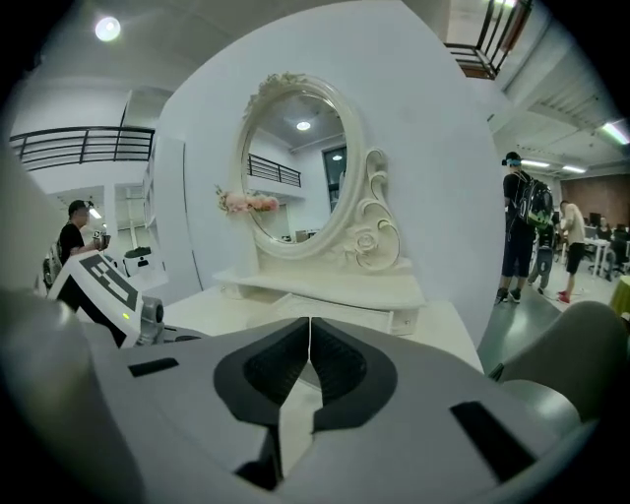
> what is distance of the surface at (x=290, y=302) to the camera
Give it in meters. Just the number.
0.333
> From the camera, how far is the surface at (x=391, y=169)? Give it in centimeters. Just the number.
32.8
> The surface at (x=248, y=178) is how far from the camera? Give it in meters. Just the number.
0.586
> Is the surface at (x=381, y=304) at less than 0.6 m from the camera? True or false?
true
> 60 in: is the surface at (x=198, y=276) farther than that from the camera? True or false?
false
